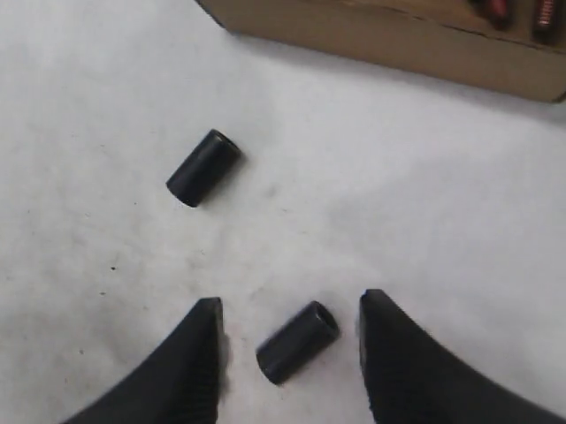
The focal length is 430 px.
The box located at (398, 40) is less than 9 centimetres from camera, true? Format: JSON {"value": false}
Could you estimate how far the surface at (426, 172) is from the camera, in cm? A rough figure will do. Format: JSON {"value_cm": 18}
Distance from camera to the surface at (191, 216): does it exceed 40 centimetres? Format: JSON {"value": false}
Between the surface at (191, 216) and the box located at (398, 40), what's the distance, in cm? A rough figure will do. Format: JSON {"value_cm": 12}
